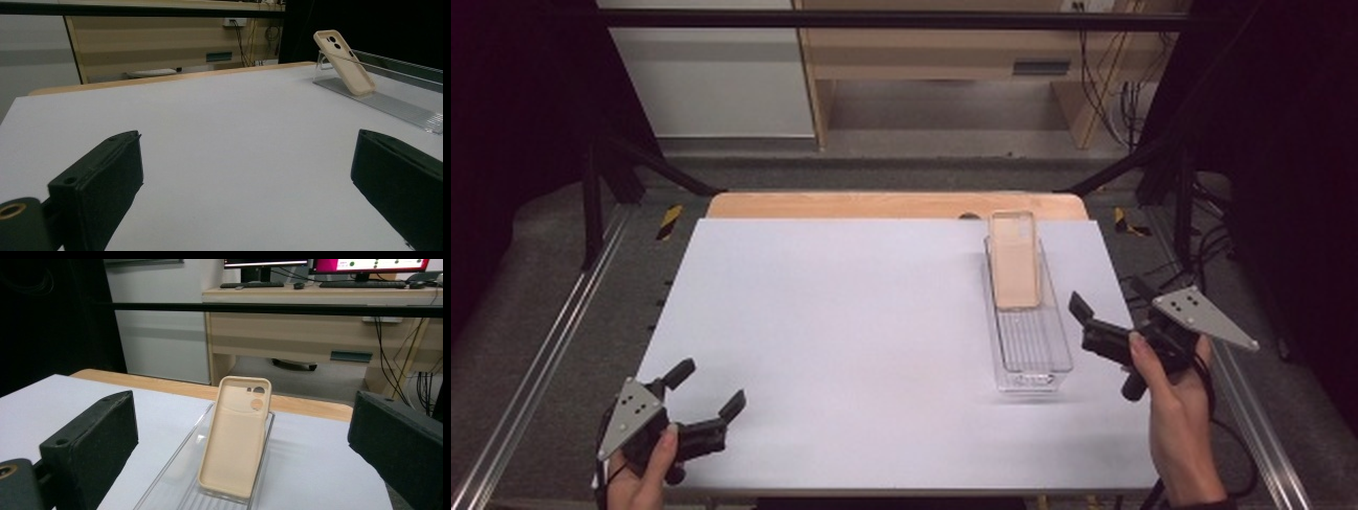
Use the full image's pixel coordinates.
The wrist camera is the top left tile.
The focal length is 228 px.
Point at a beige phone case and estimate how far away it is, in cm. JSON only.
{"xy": [344, 62], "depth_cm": 48.0}
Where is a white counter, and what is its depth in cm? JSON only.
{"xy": [219, 120], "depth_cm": 34.5}
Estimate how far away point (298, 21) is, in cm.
151.4
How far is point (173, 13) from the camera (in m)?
1.089
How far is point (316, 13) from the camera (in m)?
1.382
